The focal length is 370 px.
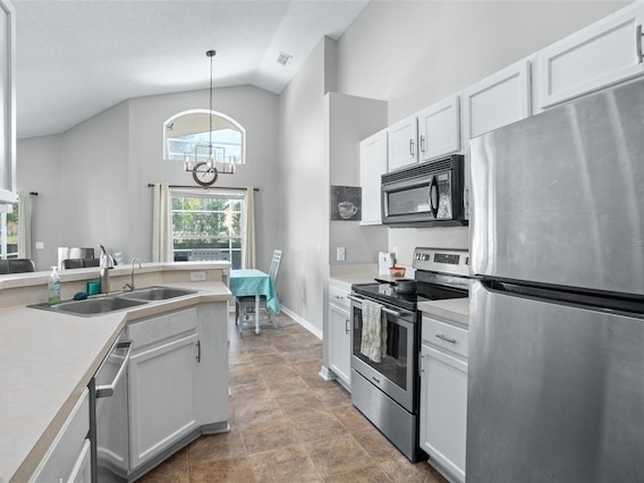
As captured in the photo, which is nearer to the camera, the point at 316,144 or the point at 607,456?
the point at 607,456

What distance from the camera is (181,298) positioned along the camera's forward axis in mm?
2089

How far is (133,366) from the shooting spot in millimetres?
1773

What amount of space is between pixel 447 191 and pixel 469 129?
0.37 meters

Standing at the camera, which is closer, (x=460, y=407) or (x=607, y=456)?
(x=607, y=456)

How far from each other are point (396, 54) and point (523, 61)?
1991 millimetres

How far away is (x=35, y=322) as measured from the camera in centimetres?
154

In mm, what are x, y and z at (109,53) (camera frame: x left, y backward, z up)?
(2475, -4221, 2181)

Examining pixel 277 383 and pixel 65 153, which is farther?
pixel 65 153

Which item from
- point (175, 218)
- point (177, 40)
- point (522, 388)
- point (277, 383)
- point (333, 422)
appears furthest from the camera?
point (175, 218)

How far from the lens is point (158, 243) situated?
19.2 ft

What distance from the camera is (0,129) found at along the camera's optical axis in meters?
1.17

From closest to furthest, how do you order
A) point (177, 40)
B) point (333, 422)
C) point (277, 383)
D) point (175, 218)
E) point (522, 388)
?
point (522, 388)
point (333, 422)
point (277, 383)
point (177, 40)
point (175, 218)

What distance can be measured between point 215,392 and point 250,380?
1.01 m

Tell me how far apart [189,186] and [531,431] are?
5859 millimetres

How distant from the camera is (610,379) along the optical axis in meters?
1.02

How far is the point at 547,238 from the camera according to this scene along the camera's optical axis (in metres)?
1.17

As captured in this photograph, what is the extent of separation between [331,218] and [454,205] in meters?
1.33

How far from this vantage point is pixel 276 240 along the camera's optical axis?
6.62 metres

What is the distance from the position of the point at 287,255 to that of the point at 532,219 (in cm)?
504

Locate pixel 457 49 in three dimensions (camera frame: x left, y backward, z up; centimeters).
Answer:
(-102, -283, 145)

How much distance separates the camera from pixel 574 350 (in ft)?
3.61

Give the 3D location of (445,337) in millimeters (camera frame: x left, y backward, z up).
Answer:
(-602, -1842, -471)
